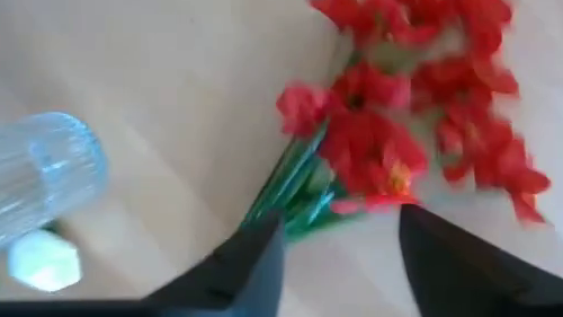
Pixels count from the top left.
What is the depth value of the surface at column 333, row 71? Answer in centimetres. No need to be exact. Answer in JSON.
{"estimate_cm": 19}
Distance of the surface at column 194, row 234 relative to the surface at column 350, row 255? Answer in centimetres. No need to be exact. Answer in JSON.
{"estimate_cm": 10}
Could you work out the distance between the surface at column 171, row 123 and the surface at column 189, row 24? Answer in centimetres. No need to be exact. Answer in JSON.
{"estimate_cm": 6}
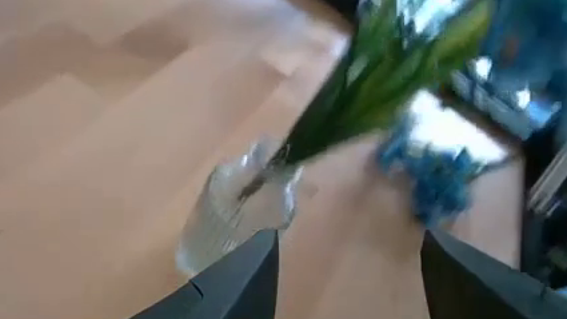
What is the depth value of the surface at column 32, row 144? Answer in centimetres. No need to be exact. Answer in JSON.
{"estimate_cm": 32}
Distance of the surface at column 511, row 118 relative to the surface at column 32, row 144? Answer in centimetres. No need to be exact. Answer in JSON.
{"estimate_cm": 60}
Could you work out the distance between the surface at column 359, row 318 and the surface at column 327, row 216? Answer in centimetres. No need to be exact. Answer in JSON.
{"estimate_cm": 9}
